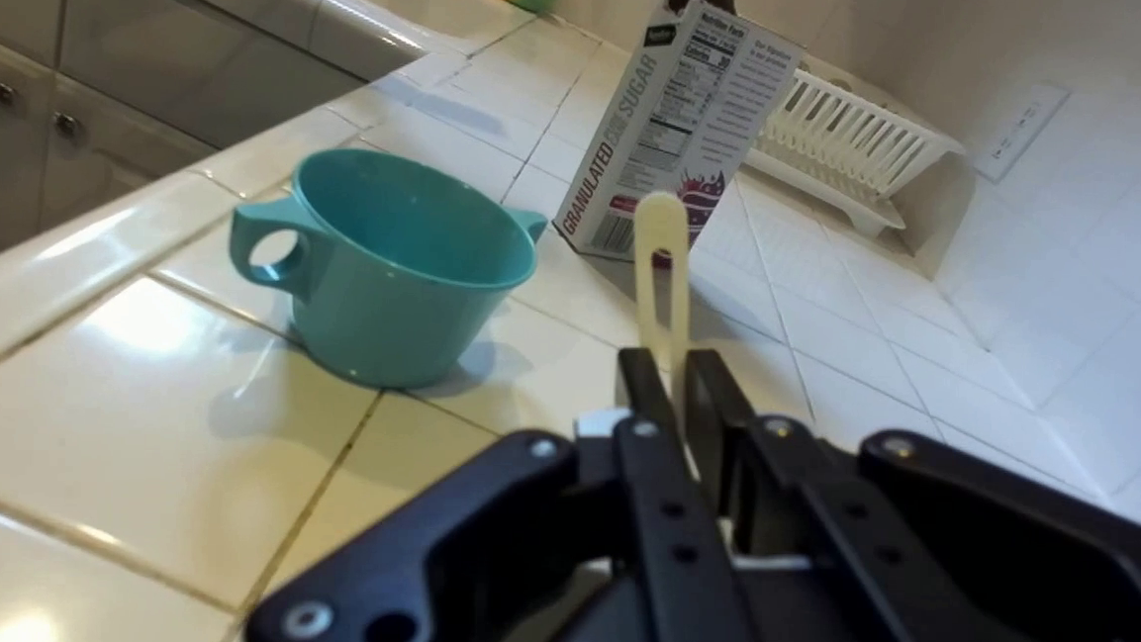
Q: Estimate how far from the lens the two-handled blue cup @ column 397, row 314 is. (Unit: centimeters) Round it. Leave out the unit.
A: 25
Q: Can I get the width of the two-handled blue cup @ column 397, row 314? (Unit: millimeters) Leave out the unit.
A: 93
